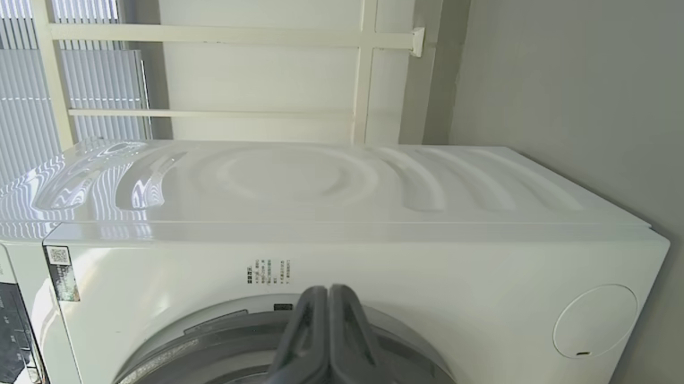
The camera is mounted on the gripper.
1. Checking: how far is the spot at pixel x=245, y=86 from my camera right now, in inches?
about 44.3 in
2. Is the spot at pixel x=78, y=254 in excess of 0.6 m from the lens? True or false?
false
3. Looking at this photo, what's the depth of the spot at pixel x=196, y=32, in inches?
about 40.4 in
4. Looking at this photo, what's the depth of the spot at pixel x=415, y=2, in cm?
about 108.5 cm
